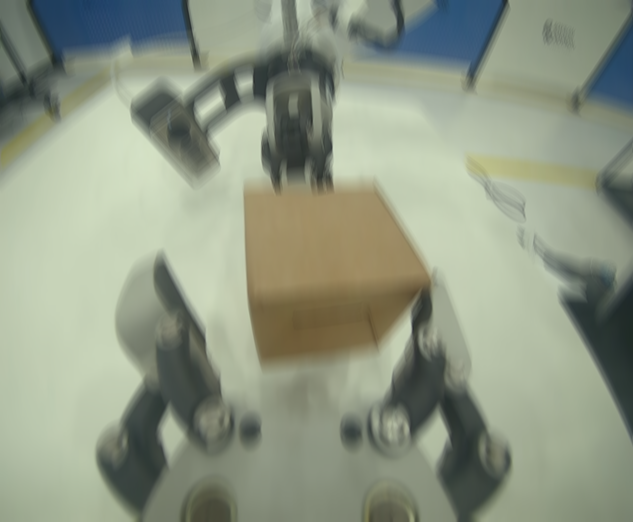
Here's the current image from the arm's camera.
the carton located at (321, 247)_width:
79mm
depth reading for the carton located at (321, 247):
109mm
